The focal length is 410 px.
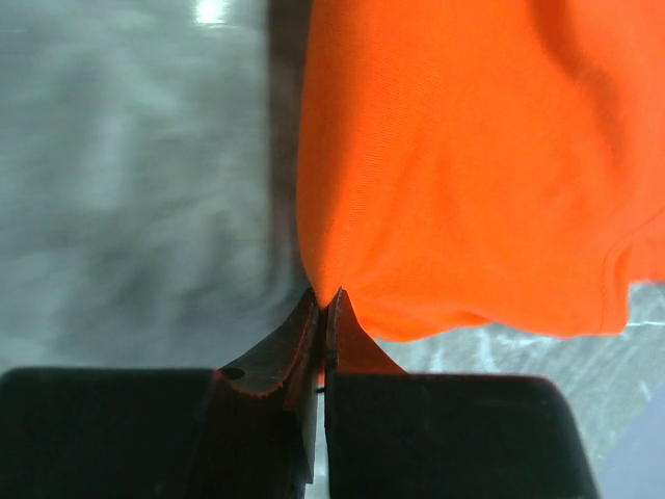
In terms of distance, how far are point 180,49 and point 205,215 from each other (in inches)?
1.76

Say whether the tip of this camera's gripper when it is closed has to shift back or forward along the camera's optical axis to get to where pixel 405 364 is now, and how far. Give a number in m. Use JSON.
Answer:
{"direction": "forward", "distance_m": 0.049}

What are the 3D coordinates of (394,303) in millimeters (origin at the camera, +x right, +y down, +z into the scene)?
(22, 23, 170)

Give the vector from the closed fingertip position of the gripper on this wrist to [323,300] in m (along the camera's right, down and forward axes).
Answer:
(0.000, -0.001, -0.019)

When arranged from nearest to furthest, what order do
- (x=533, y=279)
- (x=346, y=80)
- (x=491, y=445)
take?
(x=491, y=445) < (x=346, y=80) < (x=533, y=279)

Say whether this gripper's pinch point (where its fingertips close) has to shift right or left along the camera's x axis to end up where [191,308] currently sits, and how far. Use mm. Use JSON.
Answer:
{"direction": "left", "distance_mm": 43}

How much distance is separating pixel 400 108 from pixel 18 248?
0.115 meters

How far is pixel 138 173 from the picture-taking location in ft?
0.354

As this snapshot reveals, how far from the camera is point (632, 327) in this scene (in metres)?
0.317

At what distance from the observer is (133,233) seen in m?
0.114

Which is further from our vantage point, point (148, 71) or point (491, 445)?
point (148, 71)

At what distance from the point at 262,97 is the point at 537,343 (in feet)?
0.739

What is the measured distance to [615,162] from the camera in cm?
19.7

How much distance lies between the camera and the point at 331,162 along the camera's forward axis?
5.02 inches

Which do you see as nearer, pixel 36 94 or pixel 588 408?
pixel 36 94

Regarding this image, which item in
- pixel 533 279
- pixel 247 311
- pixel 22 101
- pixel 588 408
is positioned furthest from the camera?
pixel 588 408

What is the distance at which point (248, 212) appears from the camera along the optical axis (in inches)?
5.01

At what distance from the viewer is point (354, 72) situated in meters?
0.119

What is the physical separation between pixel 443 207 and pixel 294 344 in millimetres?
93

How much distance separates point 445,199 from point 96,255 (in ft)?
0.394

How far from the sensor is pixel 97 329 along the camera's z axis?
0.120 metres

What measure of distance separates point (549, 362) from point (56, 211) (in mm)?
285

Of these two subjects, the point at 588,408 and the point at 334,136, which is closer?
the point at 334,136

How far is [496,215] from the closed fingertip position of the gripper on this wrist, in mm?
86

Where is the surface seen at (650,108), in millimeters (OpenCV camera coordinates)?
(144, -64, 187)

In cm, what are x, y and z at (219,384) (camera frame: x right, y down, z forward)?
(-1.1, 1.2, 3.7)

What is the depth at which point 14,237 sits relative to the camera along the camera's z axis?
101 mm
